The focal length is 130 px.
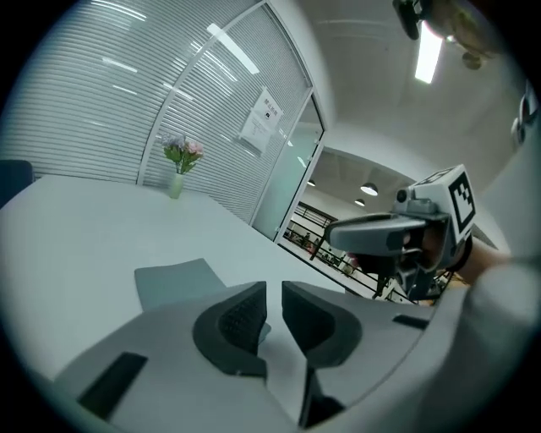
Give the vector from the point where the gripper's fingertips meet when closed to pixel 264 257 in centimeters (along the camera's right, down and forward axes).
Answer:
(-3.3, 8.6, 32.1)

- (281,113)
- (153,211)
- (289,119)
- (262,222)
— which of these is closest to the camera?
(153,211)

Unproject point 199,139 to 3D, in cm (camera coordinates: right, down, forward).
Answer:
(-45.1, -49.3, 65.5)

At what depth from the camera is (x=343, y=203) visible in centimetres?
488.5

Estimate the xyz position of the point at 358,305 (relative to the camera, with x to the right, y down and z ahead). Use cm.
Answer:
(4.7, 4.7, 5.2)

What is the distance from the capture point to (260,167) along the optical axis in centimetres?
118.3

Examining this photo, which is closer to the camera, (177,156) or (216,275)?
(216,275)

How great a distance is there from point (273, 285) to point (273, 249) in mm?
208

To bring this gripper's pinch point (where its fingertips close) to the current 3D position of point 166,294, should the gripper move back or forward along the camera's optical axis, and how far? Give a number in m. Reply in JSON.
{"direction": "forward", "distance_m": 0.048}

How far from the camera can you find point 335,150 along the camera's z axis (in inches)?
78.42

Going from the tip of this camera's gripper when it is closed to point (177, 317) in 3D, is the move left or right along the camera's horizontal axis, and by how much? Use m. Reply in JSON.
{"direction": "left", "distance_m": 0.056}

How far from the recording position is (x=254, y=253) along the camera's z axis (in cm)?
43.2

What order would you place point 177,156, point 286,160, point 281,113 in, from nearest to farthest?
point 177,156, point 281,113, point 286,160

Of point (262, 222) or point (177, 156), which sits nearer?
point (177, 156)

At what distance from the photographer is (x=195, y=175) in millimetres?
753

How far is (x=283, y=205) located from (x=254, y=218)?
732mm

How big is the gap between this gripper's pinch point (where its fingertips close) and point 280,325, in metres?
0.184

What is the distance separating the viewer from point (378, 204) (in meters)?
4.143

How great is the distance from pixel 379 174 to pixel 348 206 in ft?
5.997

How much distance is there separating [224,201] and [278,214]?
3.796 ft

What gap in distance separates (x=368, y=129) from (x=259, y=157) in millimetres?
2133

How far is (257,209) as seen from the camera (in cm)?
144.9

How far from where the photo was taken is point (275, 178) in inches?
61.65

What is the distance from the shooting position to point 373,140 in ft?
5.282

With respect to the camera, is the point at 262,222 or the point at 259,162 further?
the point at 262,222

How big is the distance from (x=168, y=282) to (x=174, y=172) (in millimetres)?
722

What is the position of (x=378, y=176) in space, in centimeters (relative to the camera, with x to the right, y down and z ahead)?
(352.0, -137.0, 334.0)
